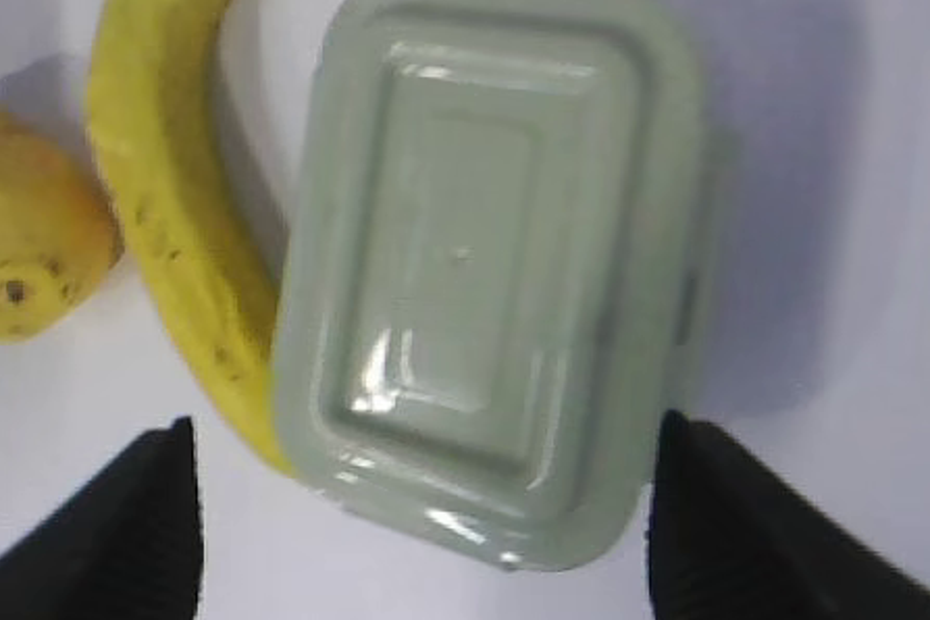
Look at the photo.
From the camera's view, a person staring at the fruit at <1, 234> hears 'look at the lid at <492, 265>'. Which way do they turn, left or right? Right
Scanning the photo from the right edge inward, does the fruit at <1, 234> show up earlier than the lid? No
